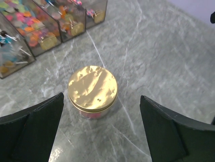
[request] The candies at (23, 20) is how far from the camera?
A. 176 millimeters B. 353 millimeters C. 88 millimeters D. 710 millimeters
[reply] B.
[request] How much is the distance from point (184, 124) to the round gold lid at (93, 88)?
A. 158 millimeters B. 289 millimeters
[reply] A.
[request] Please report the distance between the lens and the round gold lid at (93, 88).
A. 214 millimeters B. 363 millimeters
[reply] A.
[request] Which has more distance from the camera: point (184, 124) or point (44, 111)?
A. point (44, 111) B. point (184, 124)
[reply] A.
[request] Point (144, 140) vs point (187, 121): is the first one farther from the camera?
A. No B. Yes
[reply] B.
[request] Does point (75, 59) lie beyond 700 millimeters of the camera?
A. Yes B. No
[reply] B.
